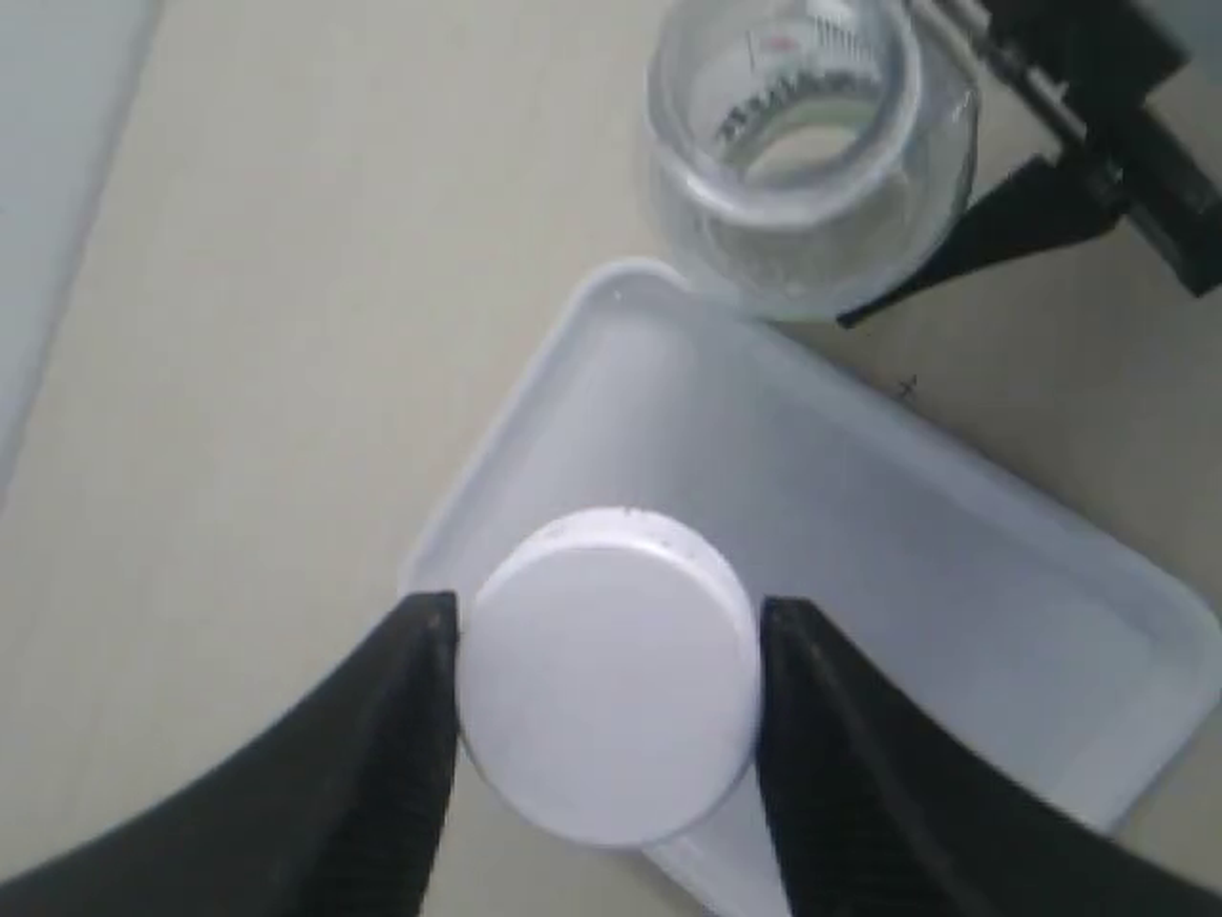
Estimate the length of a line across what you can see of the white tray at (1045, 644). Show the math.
True size ≈ 25.6 cm
Edges: (504, 410), (1142, 789)
Apparent size = sqrt((1142 - 504)^2 + (789 - 410)^2) = 742 px
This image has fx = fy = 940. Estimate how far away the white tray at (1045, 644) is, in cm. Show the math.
Distance from the camera = focal length * true size / apparent size = 940 * 25.6 / 742 = 32.4 cm
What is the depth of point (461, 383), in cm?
38.6
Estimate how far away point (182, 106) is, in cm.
42.9
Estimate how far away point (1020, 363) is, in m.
0.319
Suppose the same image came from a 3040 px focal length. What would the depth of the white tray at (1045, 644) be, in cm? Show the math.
Distance from the camera = focal length * true size / apparent size = 3040 * 25.6 / 742 = 104.9 cm
